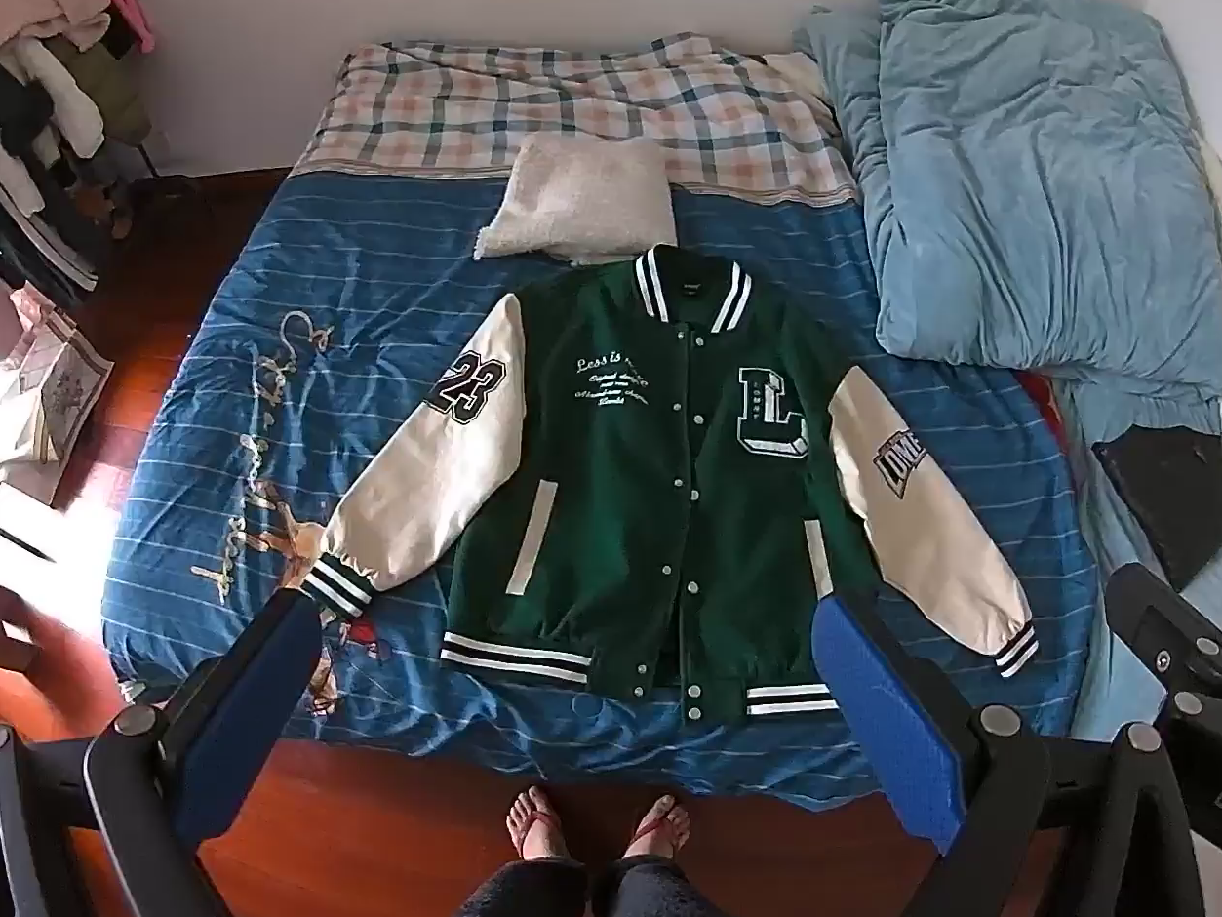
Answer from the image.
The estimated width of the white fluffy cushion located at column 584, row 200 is 0.331 meters.
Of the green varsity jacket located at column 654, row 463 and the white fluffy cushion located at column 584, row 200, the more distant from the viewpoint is the white fluffy cushion.
